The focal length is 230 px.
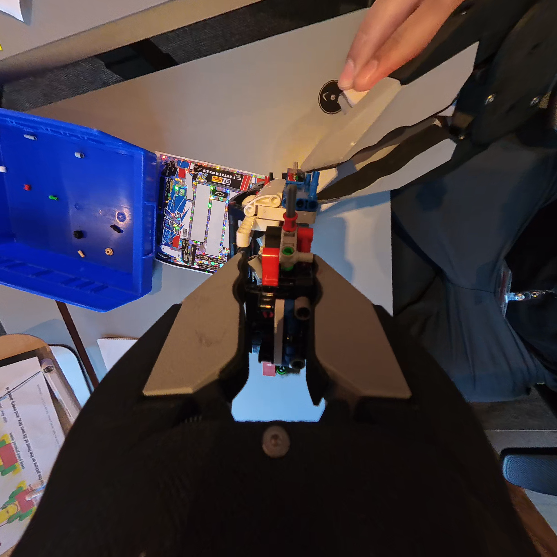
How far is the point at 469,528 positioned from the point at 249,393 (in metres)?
0.443

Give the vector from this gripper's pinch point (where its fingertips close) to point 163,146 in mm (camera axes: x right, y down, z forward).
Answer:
(-162, -171, 178)

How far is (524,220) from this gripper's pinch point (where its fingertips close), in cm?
43.7

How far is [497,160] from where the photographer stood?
34.6cm

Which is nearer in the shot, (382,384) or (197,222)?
(382,384)

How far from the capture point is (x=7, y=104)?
102.0 centimetres

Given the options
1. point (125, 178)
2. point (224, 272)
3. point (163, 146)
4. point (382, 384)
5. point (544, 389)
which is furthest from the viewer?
point (544, 389)

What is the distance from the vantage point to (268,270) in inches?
4.39

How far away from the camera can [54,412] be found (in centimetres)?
40.3

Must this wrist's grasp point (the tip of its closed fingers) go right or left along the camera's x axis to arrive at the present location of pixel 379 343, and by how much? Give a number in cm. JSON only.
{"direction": "right", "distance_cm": 3.3}

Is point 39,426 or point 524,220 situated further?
point 39,426

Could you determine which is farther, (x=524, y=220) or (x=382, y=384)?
(x=524, y=220)

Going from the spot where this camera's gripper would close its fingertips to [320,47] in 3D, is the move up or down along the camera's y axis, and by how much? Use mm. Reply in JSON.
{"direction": "up", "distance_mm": 253}

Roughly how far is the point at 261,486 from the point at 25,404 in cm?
55.4

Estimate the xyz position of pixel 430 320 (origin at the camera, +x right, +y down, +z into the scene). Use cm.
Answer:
(32.0, 8.8, 49.1)

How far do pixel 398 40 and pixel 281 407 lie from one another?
487 mm

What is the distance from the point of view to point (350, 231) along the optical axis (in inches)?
12.85

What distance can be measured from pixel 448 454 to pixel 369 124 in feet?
0.483

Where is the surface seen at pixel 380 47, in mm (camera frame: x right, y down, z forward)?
(61, -139, 140)

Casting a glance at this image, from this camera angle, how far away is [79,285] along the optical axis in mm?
340

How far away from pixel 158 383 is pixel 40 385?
51.1 centimetres

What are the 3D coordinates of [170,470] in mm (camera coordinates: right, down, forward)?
(-21, 38, 46)

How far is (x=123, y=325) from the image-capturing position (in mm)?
434

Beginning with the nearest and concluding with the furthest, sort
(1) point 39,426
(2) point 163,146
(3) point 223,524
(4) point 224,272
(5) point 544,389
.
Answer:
(3) point 223,524 < (4) point 224,272 < (2) point 163,146 < (1) point 39,426 < (5) point 544,389

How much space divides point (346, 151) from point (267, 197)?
0.054 meters

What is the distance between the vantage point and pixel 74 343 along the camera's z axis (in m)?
0.467

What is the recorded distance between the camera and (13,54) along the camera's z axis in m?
0.247
